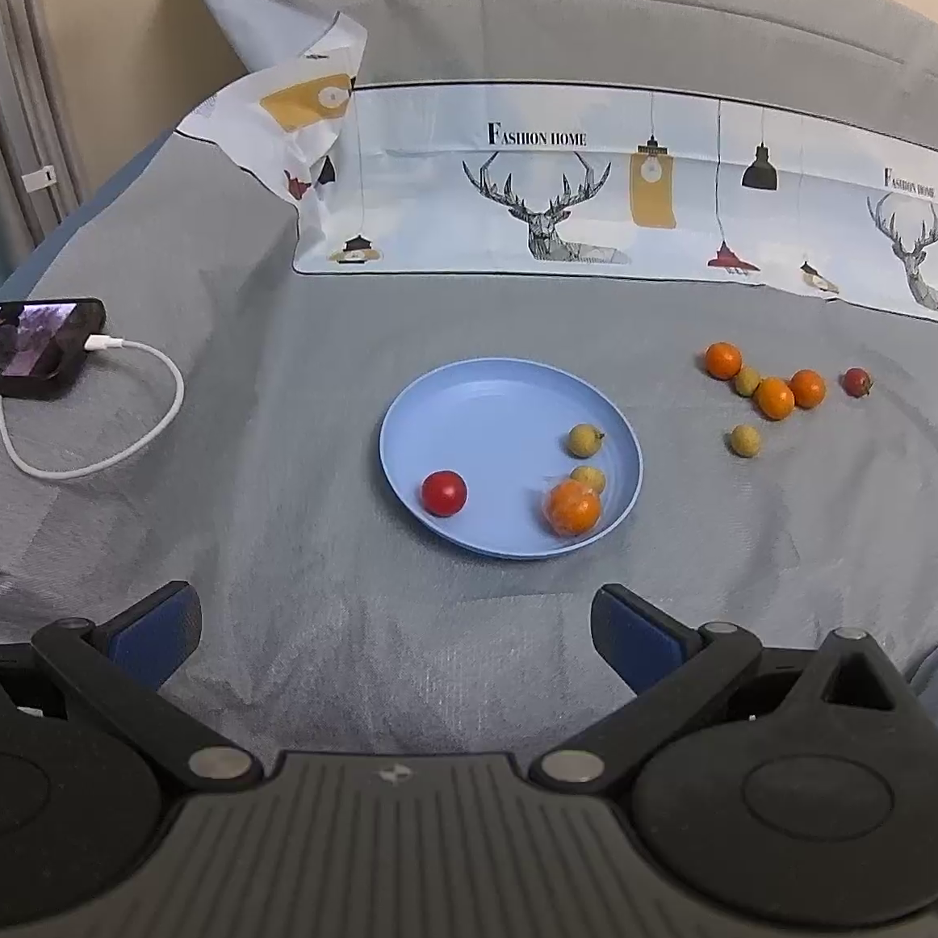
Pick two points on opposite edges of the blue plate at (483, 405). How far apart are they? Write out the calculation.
True size: about 19.9 cm
Opposite edges: (379, 459), (642, 459)
Apparent size = 642 - 379 = 263 px
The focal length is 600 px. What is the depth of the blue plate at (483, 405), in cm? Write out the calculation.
Depth = focal length * true size / apparent size = 600 * 19.9 / 263 = 45.4 cm
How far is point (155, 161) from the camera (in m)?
0.486
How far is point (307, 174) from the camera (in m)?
0.653
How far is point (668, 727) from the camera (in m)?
0.065
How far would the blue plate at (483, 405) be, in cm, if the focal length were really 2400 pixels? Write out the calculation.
Depth = focal length * true size / apparent size = 2400 * 19.9 / 263 = 181.6 cm
